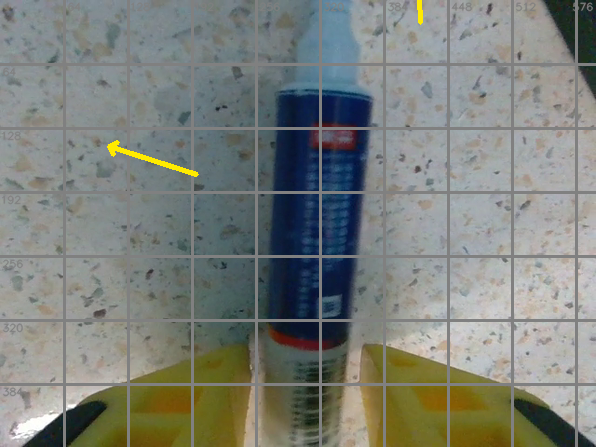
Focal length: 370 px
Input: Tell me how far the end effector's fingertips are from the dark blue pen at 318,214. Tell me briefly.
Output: The gap is 1.7 inches.
